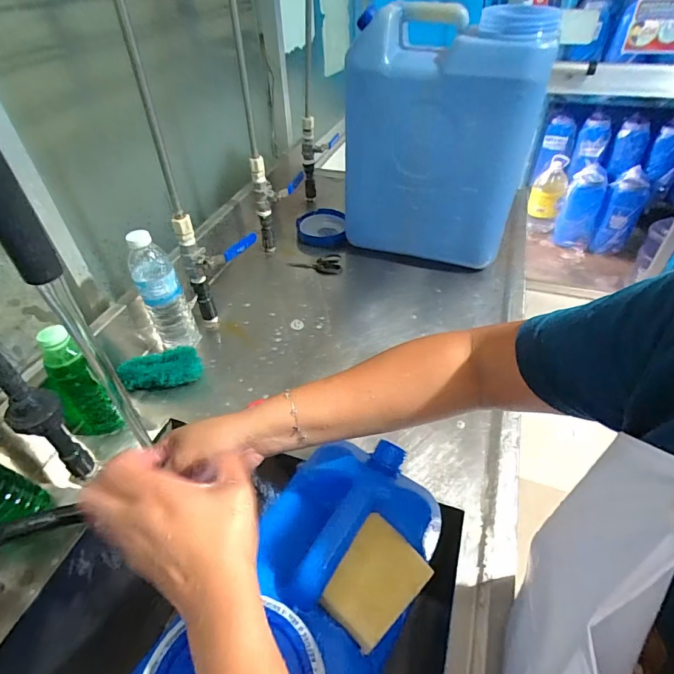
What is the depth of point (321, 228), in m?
0.95
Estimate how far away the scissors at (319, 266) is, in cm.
87.0
